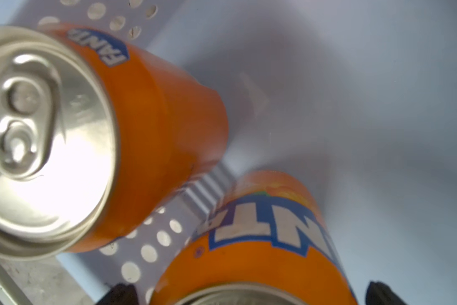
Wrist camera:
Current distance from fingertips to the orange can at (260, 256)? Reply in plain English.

The separation between the fingertips and the orange can at (260, 256) measures 3.3 centimeters.

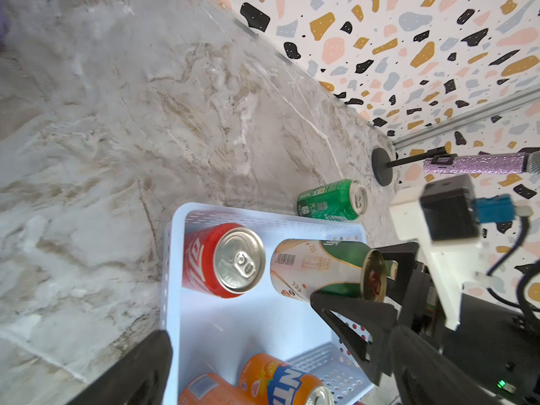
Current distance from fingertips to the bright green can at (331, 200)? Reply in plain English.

The separation between the fingertips and the bright green can at (331, 200) measures 28.7 centimeters.

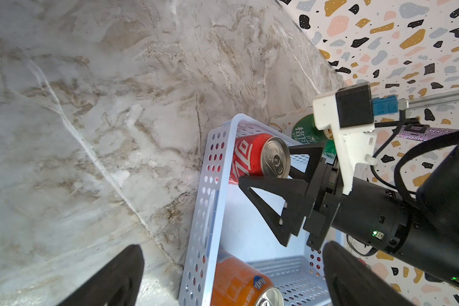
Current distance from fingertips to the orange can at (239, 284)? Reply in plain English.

The separation between the fingertips and the orange can at (239, 284) measures 15.0 centimeters.

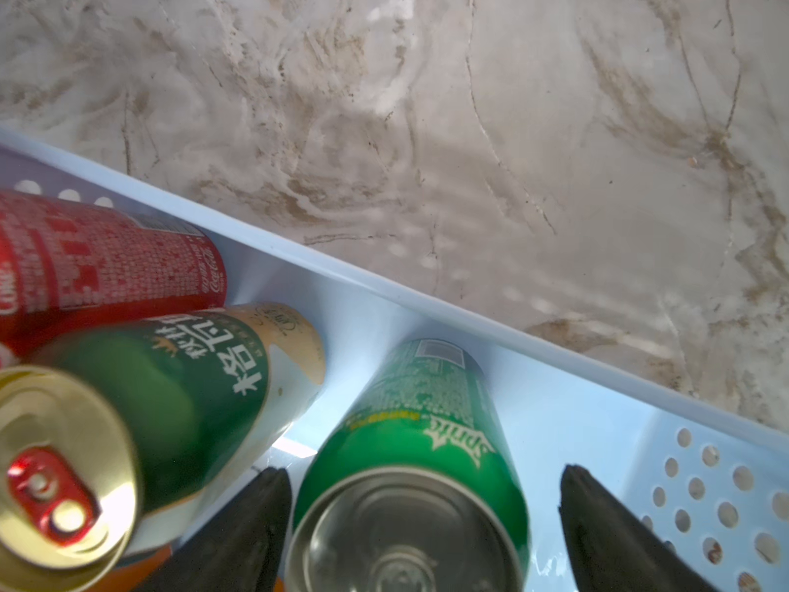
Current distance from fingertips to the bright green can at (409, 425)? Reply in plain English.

The separation between the fingertips and the bright green can at (409, 425) measures 2.3 centimeters.

